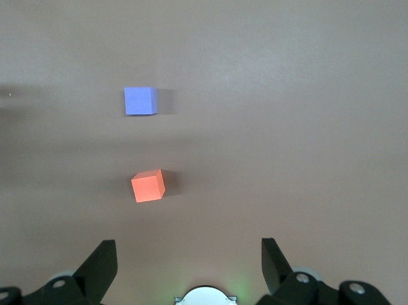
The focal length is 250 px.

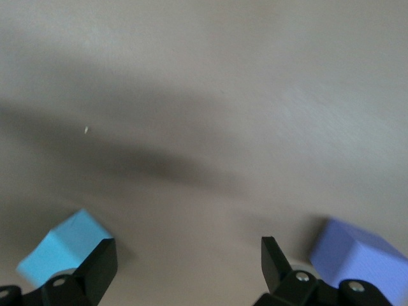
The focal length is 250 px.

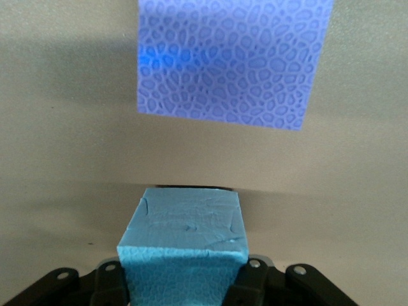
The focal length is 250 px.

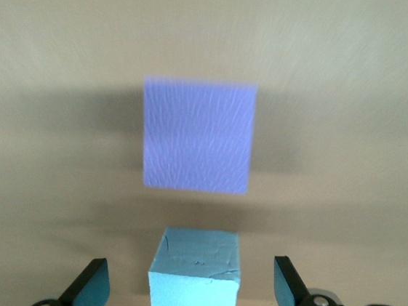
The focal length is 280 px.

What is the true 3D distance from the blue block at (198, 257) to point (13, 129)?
about 17.2 centimeters
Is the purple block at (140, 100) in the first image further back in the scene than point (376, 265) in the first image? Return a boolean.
false
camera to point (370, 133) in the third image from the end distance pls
about 25.9 centimeters
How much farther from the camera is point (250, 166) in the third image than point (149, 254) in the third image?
about 5.3 centimeters
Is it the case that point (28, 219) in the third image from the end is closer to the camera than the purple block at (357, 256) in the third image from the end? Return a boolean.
false
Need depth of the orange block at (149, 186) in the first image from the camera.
about 59.3 centimeters
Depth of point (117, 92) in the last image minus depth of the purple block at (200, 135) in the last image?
about 5.7 centimeters
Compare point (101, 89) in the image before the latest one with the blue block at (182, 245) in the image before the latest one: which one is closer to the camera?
the blue block at (182, 245) in the image before the latest one
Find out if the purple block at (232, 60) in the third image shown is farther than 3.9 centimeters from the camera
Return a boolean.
true
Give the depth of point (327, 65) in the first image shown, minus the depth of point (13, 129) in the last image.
36.5 centimeters
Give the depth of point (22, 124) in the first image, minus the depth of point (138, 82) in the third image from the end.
35.7 centimeters
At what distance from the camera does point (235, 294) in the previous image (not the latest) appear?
about 8.8 centimeters
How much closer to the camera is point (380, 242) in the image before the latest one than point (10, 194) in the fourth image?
4.8 centimeters
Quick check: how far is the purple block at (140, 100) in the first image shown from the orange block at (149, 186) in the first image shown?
about 20.3 centimeters
